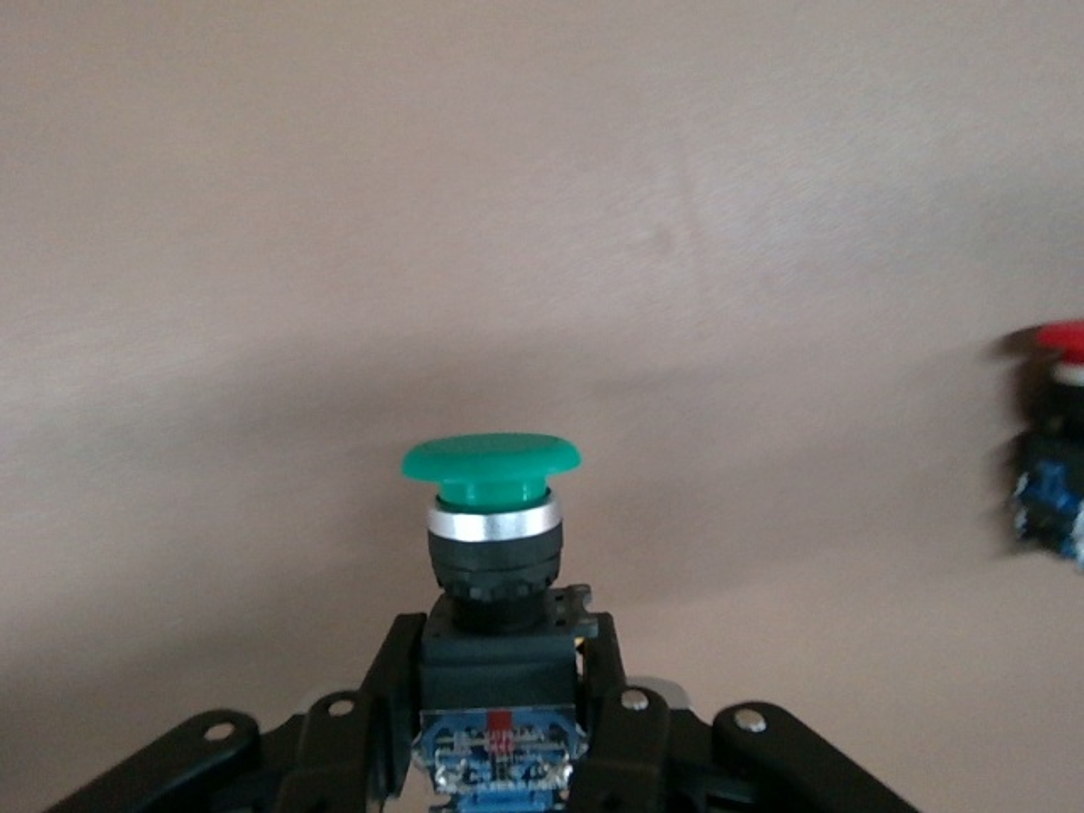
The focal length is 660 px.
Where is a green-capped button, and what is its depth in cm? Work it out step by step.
Pixel: (486, 473)
Opposite edges: (403, 473), (558, 473)
Size in the image = 558 - 403 = 155 px
Actual size ≈ 3.3 cm
Distance from the camera = focal length × actual size / size in the image = 660 × 3.3 / 155 = 14.1 cm
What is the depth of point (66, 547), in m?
0.22
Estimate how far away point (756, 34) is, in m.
0.20
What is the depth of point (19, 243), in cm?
20.4
